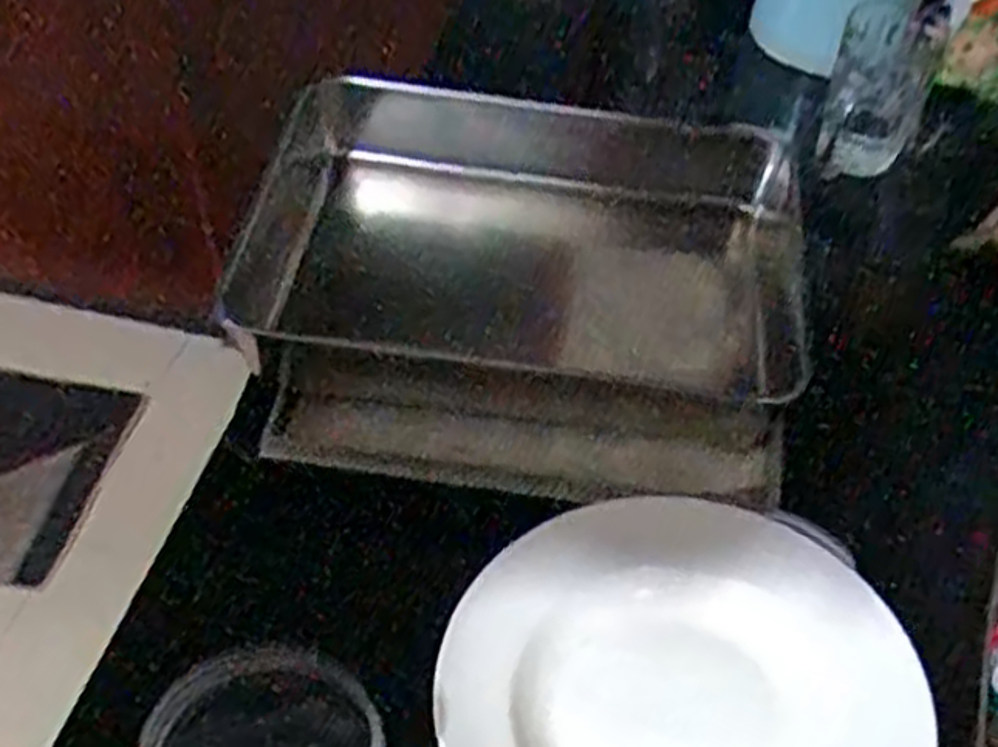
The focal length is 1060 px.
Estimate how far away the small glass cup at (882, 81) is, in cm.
92.1
